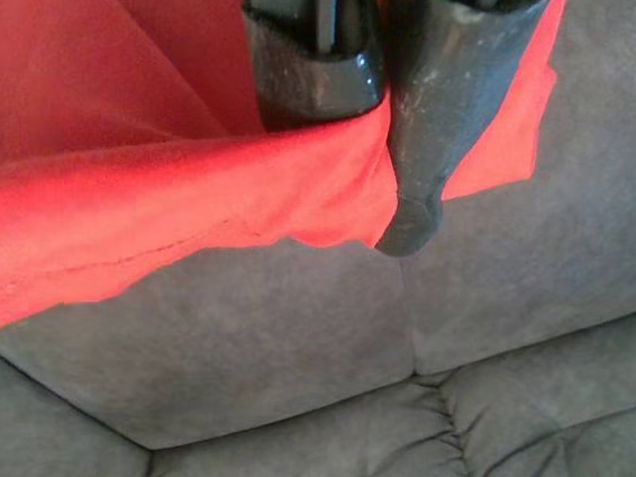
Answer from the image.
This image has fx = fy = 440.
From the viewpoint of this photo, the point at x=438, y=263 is 0.528 m away.
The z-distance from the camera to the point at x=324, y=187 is 0.067 m.
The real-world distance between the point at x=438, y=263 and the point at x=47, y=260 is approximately 0.496 m.
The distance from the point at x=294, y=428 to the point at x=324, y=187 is 0.735 m.
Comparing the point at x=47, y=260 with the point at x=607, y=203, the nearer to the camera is the point at x=47, y=260.
